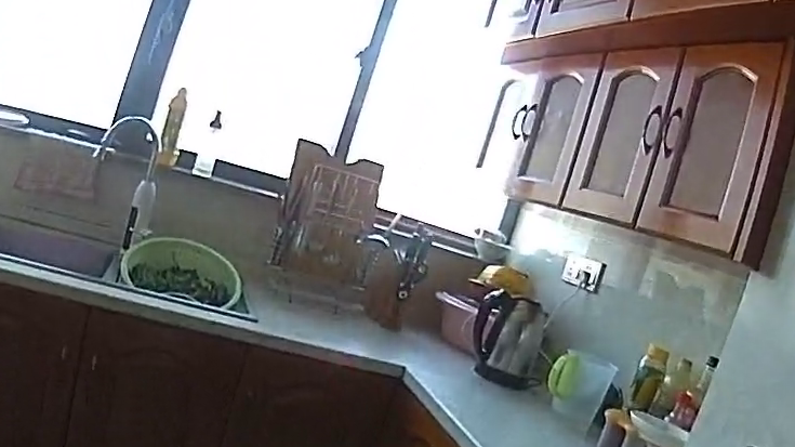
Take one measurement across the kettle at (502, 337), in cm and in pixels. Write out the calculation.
True size ≈ 18.7 cm
Opposite edges: (472, 331), (541, 345)
Size in pixels = sqrt((541 - 472)^2 + (345 - 331)^2) = 70 px
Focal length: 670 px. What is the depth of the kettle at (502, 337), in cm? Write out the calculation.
Depth = focal length * true size / size in pixels = 670 * 18.7 / 70 = 179.0 cm
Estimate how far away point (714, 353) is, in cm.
135.9
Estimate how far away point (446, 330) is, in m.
1.998
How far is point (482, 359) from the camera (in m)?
1.729
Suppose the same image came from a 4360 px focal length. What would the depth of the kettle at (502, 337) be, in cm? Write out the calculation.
Depth = focal length * true size / size in pixels = 4360 * 18.7 / 70 = 1164.7 cm
